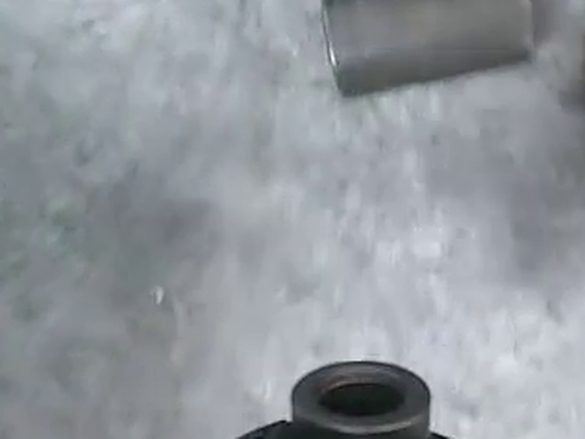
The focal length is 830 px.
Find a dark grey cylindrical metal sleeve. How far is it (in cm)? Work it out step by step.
Location: (447, 25)
Edges: (326, 45), (529, 5)
Span in pixels = sqrt((529 - 326)^2 + (45 - 5)^2) = 207 px
Physical span ≈ 3.4 cm
Distance from the camera = focal length * physical span / span in pixels = 830 * 3.4 / 207 = 13.6 cm
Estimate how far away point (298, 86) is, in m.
0.158
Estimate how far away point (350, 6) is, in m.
0.138
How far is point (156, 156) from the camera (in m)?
0.164
